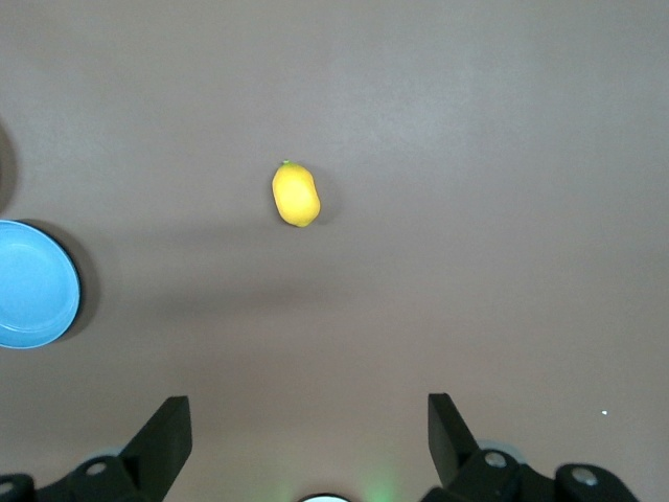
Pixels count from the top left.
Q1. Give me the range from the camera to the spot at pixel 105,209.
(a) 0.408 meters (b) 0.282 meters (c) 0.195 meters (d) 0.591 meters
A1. d

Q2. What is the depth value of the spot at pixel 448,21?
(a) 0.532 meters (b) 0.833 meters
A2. a

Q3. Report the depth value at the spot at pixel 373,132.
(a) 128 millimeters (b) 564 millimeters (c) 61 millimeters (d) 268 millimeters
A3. b

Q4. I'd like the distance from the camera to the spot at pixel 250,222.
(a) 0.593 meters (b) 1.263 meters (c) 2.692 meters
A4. a

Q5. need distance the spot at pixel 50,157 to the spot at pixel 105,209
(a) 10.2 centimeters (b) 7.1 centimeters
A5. a

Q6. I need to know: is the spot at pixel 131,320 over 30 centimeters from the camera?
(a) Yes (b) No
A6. a

